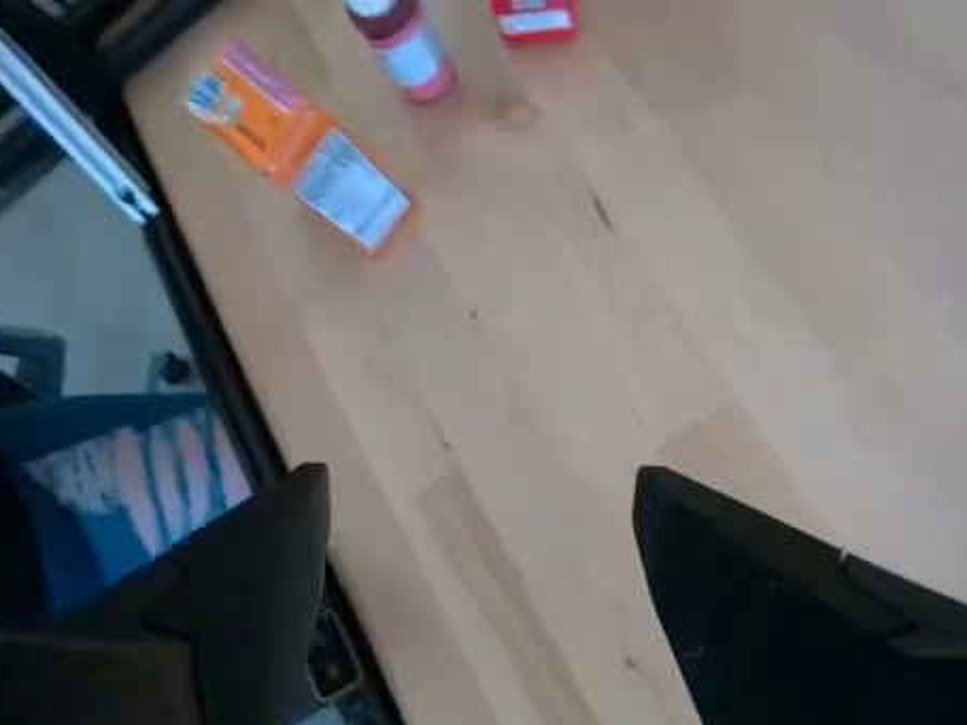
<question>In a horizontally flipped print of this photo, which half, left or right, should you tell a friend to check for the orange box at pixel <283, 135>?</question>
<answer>right</answer>
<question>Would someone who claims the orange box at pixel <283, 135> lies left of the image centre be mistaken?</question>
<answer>no</answer>
